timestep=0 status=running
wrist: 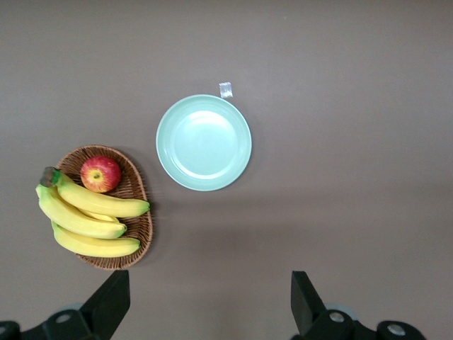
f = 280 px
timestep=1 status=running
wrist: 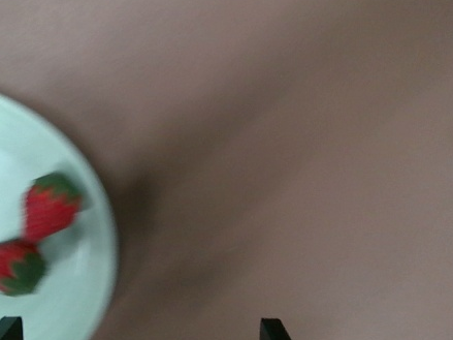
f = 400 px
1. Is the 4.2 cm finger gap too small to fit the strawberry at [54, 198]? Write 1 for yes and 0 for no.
0
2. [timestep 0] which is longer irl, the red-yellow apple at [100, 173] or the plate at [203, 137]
plate
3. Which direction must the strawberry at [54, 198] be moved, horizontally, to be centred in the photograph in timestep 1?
right
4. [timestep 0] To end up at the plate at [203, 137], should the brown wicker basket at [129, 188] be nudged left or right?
right
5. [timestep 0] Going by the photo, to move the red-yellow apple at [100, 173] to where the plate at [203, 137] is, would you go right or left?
right
